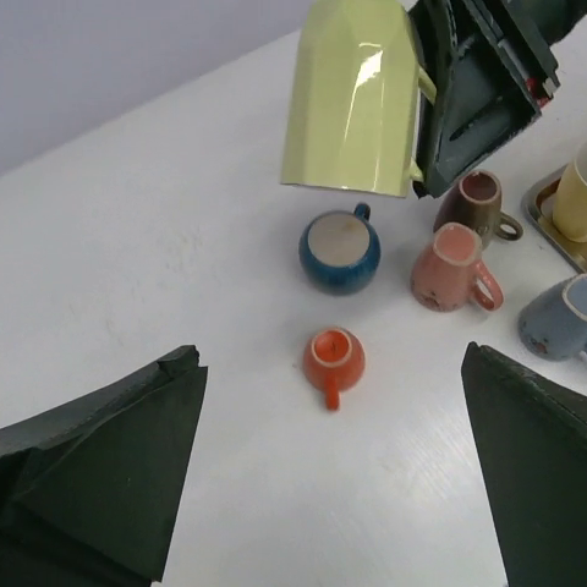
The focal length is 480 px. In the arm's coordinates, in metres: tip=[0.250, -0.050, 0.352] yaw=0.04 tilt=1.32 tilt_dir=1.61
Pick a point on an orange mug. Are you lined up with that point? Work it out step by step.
Orange mug: at (334, 361)
Where the gripper would land if it went straight down: (342, 468)
Offset right in the image ≈ -0.007 m
Offset up in the image ≈ 0.087 m
Image right, in the arm's axes = (cos(yaw), sin(yaw)) = (cos(0.04), sin(0.04)) = (0.999, 0.040)
Image up, in the arm's axes = (-sin(yaw), cos(yaw)) = (-0.040, 0.999)
Move = offset right · image right + offset up · image up = -0.007 · (0.999, 0.040) + 0.087 · (-0.040, 0.999) = (-0.010, 0.087) m
New position = tip + move = (0.250, -0.050) + (-0.010, 0.087) = (0.240, 0.037) m
Length of the move = √((-0.010)² + 0.087²) = 0.088 m
Lined up (within 0.02 m)? 0.088 ≥ 0.02, so no
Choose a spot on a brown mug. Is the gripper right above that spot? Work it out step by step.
Brown mug: at (473, 201)
Where the gripper would land if it went straight down: (342, 468)
Offset right in the image ≈ 0.130 m
Offset up in the image ≈ 0.235 m
Image right, in the arm's axes = (cos(yaw), sin(yaw)) = (cos(0.04), sin(0.04)) = (0.999, 0.040)
Image up, in the arm's axes = (-sin(yaw), cos(yaw)) = (-0.040, 0.999)
Move = offset right · image right + offset up · image up = 0.130 · (0.999, 0.040) + 0.235 · (-0.040, 0.999) = (0.120, 0.240) m
New position = tip + move = (0.250, -0.050) + (0.120, 0.240) = (0.370, 0.190) m
Length of the move = √(0.120² + 0.240²) = 0.268 m
Lined up (within 0.02 m)? 0.268 ≥ 0.02, so no
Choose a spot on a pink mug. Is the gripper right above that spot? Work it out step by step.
Pink mug: at (449, 272)
Where the gripper would land if it went straight down: (342, 468)
Offset right in the image ≈ 0.101 m
Offset up in the image ≈ 0.164 m
Image right, in the arm's axes = (cos(yaw), sin(yaw)) = (cos(0.04), sin(0.04)) = (0.999, 0.040)
Image up, in the arm's axes = (-sin(yaw), cos(yaw)) = (-0.040, 0.999)
Move = offset right · image right + offset up · image up = 0.101 · (0.999, 0.040) + 0.164 · (-0.040, 0.999) = (0.094, 0.168) m
New position = tip + move = (0.250, -0.050) + (0.094, 0.168) = (0.344, 0.118) m
Length of the move = √(0.094² + 0.168²) = 0.193 m
Lined up (within 0.02 m)? 0.193 ≥ 0.02, so no
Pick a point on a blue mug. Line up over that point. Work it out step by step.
Blue mug: at (340, 243)
Where the gripper would land if it went straight down: (342, 468)
Offset right in the image ≈ 0.000 m
Offset up in the image ≈ 0.204 m
Image right, in the arm's axes = (cos(yaw), sin(yaw)) = (cos(0.04), sin(0.04)) = (0.999, 0.040)
Image up, in the arm's axes = (-sin(yaw), cos(yaw)) = (-0.040, 0.999)
Move = offset right · image right + offset up · image up = 0.000 · (0.999, 0.040) + 0.204 · (-0.040, 0.999) = (-0.008, 0.204) m
New position = tip + move = (0.250, -0.050) + (-0.008, 0.204) = (0.242, 0.154) m
Length of the move = √((-0.008)² + 0.204²) = 0.204 m
Already lined up (within 0.02 m)? 0.204 ≥ 0.02, so no
